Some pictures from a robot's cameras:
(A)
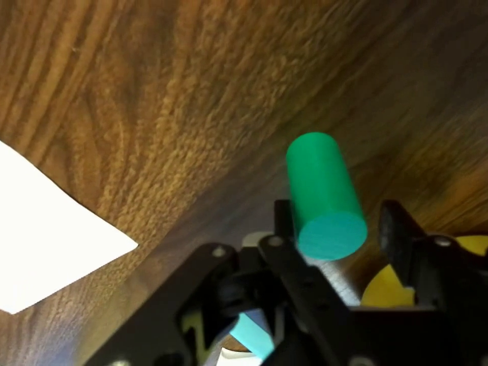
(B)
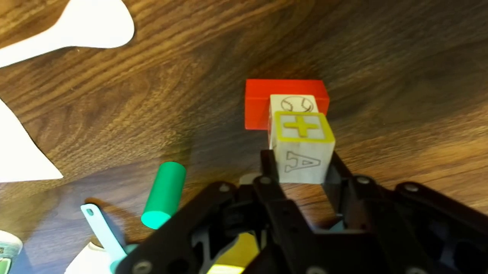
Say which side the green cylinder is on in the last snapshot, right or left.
left

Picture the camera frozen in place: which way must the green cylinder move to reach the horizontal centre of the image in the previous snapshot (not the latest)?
left

